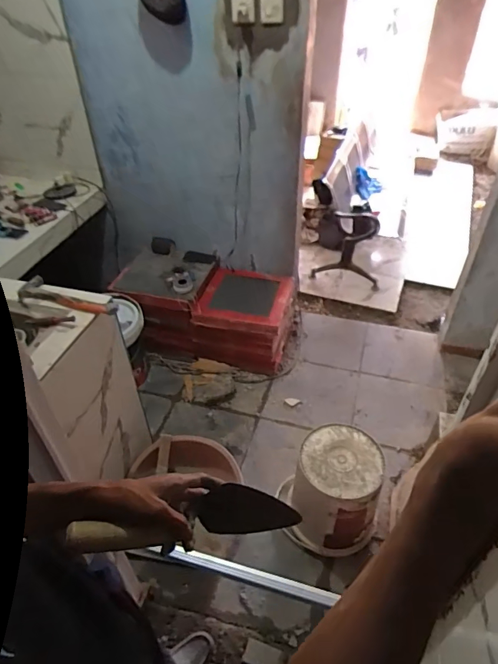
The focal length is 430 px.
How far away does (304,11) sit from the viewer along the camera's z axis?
143.7 cm

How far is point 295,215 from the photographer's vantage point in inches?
78.46

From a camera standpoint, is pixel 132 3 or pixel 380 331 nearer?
pixel 132 3

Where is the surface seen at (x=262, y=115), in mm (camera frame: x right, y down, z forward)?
(55, -862, 1716)

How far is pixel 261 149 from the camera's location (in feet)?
6.007

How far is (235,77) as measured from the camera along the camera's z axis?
5.374 ft

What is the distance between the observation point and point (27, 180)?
2.020 m

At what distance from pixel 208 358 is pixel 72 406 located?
3.163ft

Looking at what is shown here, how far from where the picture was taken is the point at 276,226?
2.046 metres

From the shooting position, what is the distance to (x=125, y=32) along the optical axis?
5.181ft

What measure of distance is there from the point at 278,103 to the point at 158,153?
58.1cm

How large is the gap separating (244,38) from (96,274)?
1207mm

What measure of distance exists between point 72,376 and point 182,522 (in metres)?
0.770

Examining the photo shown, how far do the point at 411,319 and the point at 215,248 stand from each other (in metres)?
1.299

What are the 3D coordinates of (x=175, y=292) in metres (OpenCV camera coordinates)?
(-0.326, -0.173, 1.904)

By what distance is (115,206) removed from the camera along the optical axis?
2104 millimetres

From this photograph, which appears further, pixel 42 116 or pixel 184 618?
pixel 42 116

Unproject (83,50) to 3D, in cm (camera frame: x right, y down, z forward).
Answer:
(-63.9, -108.7, 166.6)

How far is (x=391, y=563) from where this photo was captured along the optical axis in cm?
31.6

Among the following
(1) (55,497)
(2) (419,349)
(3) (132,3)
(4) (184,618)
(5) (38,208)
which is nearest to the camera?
(1) (55,497)

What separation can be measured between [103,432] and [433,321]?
207.8cm

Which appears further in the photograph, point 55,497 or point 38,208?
point 38,208

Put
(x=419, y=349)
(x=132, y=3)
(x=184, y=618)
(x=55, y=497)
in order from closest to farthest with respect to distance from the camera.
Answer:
(x=55, y=497) < (x=184, y=618) < (x=132, y=3) < (x=419, y=349)
